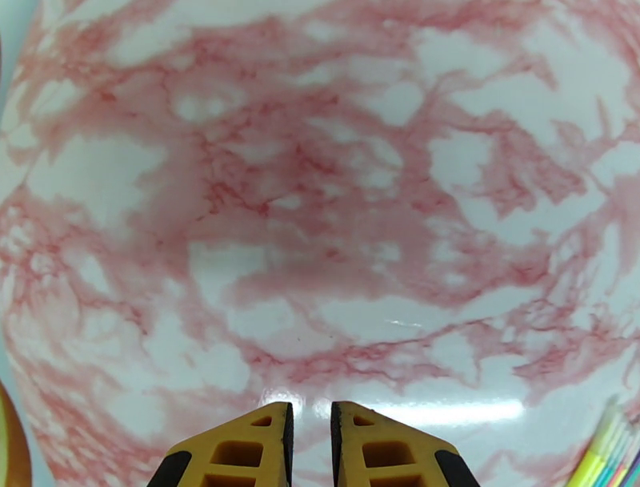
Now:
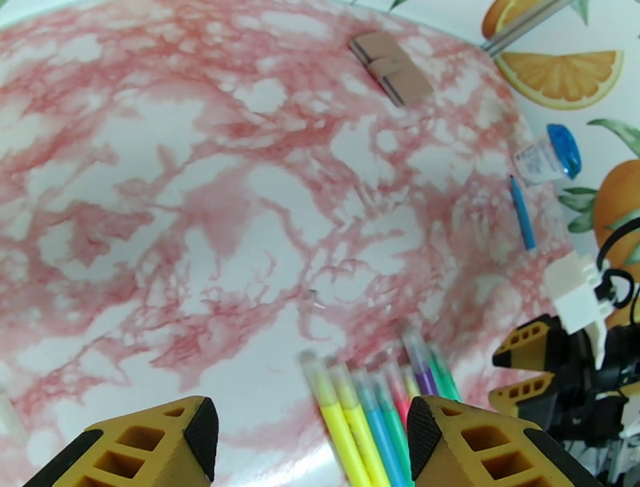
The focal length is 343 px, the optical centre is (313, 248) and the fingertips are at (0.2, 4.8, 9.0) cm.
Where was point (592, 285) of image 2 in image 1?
out of view
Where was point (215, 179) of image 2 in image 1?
[637, 174]
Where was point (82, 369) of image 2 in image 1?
[429, 353]
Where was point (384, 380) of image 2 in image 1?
[629, 443]
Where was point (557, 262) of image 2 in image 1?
out of view
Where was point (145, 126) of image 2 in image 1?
[582, 61]
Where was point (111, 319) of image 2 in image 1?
[502, 301]
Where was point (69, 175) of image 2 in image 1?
[492, 69]
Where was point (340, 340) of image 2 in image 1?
[634, 393]
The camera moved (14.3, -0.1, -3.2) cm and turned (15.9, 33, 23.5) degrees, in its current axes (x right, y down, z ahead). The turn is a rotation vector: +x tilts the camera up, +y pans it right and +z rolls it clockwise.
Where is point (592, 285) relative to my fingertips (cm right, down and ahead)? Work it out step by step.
In image 1: out of view, so can't triangulate
Depth ≈ 16.5 cm
Right of the camera ≈ 18.9 cm
Down from the camera ≈ 2.5 cm
From the fingertips = (right, down, depth) - fingertips = (18.9, 2.5, 16.5) - (0.2, 4.8, 9.0) = (18.7, -2.3, 7.5) cm
Between the fingers? no
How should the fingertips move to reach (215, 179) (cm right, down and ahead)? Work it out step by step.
In image 1: (637, 174)
Lens distortion: too large to triangulate
Depth ≈ 24.2 cm
Right of the camera ≈ -7.2 cm
Down from the camera ≈ -5.1 cm
From the fingertips = (right, down, depth) - fingertips = (-7.2, -5.1, 24.2) - (0.2, 4.8, 9.0) = (-7.4, -9.9, 15.2) cm
Between the fingers? no
